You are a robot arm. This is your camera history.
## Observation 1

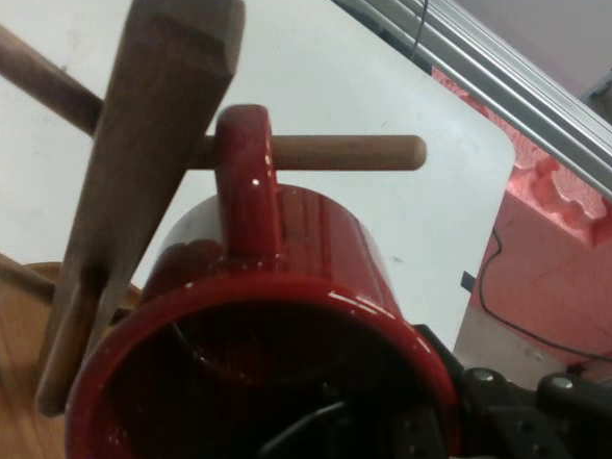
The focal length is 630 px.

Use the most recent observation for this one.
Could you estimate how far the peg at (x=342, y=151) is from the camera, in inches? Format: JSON {"result_in": 6.4}
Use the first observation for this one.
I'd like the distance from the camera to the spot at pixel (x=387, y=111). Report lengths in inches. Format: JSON {"result_in": 24.5}
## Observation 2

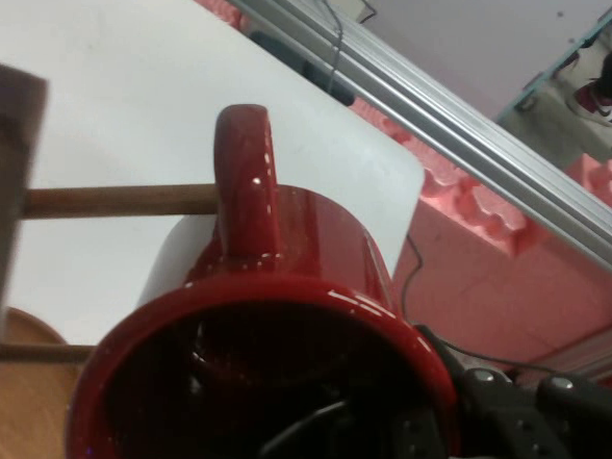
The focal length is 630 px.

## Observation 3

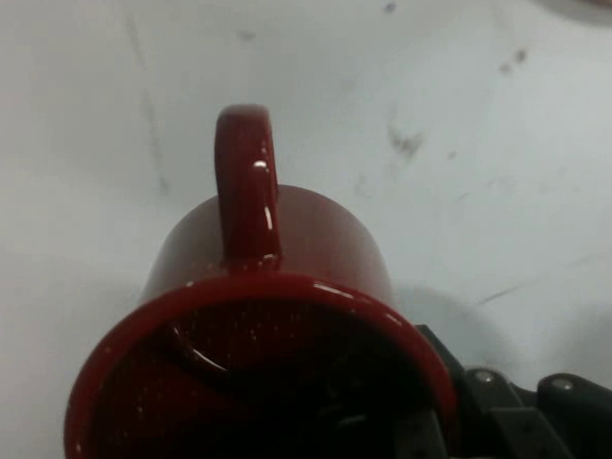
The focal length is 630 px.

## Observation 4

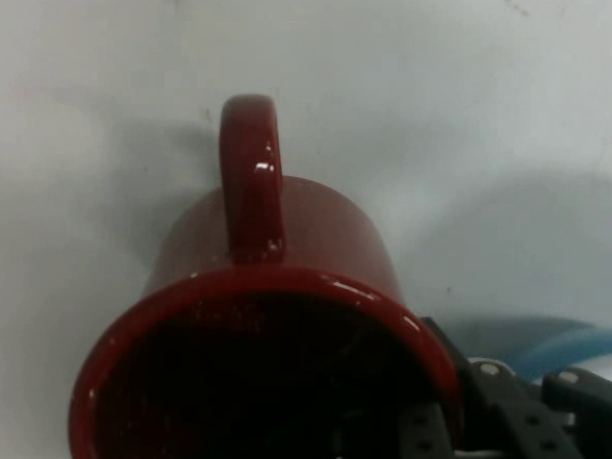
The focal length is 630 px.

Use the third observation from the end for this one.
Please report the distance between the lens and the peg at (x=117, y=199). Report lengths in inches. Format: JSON {"result_in": 7.4}
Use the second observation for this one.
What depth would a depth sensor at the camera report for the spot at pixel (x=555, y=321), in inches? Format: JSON {"result_in": 47.5}
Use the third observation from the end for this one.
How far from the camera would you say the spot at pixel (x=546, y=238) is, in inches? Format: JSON {"result_in": 41.8}
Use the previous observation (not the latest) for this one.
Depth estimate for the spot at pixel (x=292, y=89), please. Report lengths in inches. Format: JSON {"result_in": 14.9}
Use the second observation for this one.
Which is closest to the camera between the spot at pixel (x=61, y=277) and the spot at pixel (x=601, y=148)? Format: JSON {"result": "spot at pixel (x=61, y=277)"}
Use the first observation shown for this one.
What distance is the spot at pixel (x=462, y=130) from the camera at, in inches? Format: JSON {"result_in": 25.8}
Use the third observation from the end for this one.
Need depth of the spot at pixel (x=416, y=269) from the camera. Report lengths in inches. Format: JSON {"result_in": 47.2}
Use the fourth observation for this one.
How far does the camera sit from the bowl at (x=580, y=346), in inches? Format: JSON {"result_in": 8.9}
